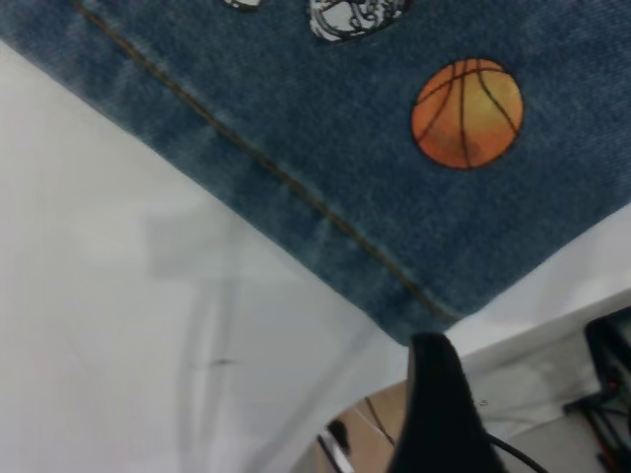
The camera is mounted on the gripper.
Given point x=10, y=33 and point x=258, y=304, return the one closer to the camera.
Should be point x=10, y=33.

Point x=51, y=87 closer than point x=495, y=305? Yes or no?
yes

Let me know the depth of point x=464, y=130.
Somewhere near 6.4 in.

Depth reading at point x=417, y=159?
Estimated at 6.5 in.

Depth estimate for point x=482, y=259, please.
It's about 7.1 in away.

